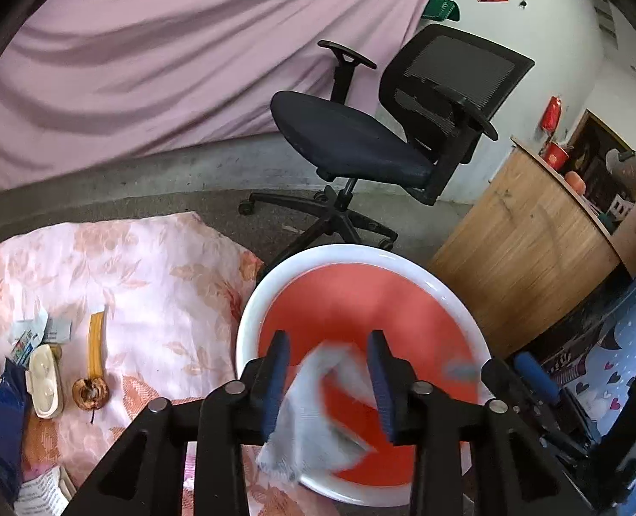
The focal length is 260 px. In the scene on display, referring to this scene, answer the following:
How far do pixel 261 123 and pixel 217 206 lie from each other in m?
0.369

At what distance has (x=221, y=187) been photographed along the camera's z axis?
1.044 m

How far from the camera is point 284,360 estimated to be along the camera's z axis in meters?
0.098

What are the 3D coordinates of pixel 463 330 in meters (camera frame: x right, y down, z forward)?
(0.177, 0.087, 0.276)

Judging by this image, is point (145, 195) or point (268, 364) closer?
point (268, 364)

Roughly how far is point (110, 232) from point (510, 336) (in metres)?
0.839

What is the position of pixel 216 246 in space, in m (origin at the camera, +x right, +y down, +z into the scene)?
(-0.108, -0.013, 0.267)

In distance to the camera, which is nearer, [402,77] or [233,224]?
[402,77]

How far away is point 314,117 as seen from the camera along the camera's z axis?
565 mm

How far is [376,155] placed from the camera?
496 millimetres

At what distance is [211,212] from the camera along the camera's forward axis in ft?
3.120

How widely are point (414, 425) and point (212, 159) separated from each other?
3.515 ft

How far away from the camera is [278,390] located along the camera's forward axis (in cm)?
8.2

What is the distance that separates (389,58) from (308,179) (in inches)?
26.79

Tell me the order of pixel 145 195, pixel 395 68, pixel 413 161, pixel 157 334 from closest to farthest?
pixel 157 334 < pixel 413 161 < pixel 395 68 < pixel 145 195

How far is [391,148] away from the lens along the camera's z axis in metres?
0.586

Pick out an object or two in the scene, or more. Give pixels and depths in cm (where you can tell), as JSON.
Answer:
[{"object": "floral pink cloth", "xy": [153, 290], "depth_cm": 17.6}, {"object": "white case", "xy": [45, 379]}, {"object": "black office chair", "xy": [389, 137]}, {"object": "blue bag", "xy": [0, 414]}, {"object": "yellow strip", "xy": [95, 337]}, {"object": "wooden counter", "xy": [525, 257], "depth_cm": 50.4}]

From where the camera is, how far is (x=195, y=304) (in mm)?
184
